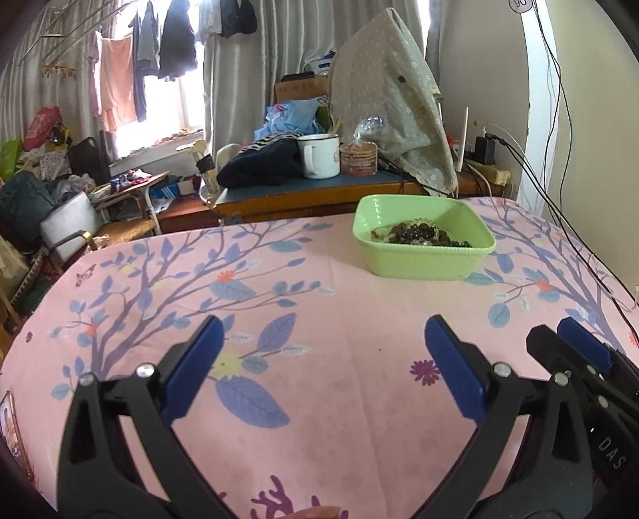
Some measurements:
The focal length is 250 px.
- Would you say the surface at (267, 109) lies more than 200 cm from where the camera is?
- no
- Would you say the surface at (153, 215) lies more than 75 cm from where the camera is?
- yes
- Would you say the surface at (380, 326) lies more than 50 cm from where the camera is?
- no
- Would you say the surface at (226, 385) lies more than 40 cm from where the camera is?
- no
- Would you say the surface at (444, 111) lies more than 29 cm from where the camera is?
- yes
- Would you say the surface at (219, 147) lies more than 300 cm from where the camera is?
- no
